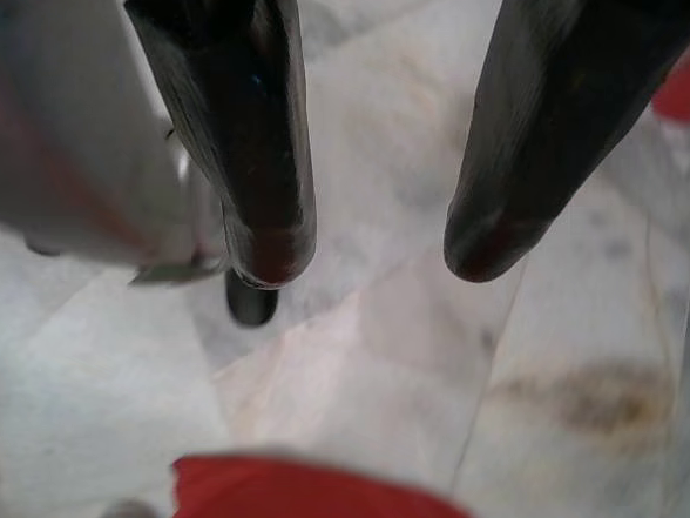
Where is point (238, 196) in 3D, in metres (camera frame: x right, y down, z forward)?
(-0.016, -0.009, 0.068)

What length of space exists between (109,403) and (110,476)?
9.1 centimetres

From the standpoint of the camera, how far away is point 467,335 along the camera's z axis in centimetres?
61.7

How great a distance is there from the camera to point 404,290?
0.617 metres

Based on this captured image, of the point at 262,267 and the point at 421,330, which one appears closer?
the point at 262,267

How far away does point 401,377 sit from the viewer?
60.5cm

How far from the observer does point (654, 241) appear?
64.7 centimetres

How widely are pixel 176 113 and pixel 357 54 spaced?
64.7 cm

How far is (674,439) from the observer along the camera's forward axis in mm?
616

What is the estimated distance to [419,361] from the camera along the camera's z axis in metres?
0.609

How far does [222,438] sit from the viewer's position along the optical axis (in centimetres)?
58.3

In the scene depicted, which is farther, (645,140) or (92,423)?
(645,140)

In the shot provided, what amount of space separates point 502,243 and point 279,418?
1.831 feet

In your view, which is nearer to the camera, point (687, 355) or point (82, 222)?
point (82, 222)

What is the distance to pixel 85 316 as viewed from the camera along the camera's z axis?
1.943 ft

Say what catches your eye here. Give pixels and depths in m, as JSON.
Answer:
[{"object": "red pillow", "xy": [317, 504], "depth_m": 0.503}]

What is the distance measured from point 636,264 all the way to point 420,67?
1.344 ft

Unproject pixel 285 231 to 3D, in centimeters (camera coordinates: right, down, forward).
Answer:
(-1.0, -0.5, 7.9)
